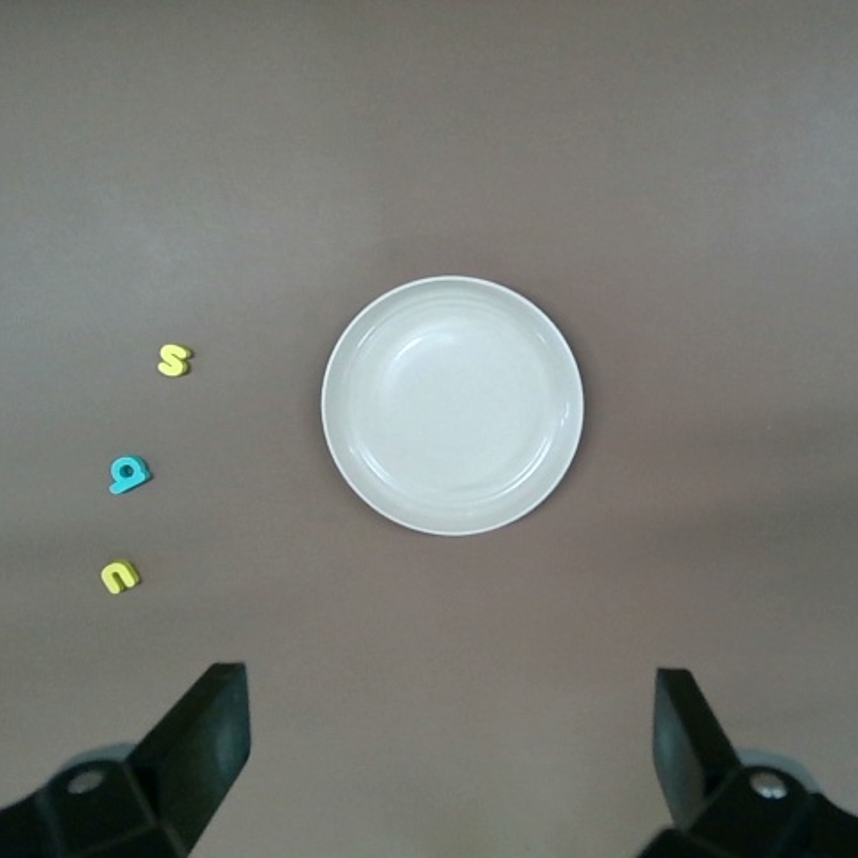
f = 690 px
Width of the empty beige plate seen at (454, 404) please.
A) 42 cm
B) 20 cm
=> B)
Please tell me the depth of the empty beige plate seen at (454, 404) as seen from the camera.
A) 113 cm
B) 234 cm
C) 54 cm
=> C)
